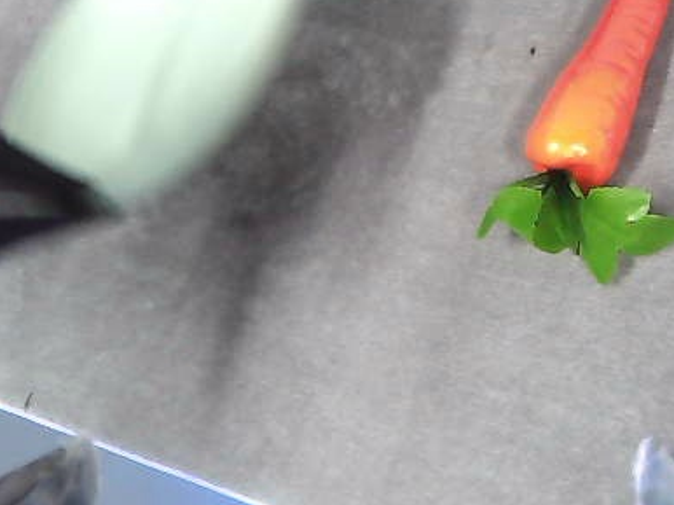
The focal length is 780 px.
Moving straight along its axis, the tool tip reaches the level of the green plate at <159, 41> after 28.9 cm.
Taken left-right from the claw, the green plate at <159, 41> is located 10.3 cm left.
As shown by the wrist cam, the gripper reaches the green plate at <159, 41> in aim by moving up.
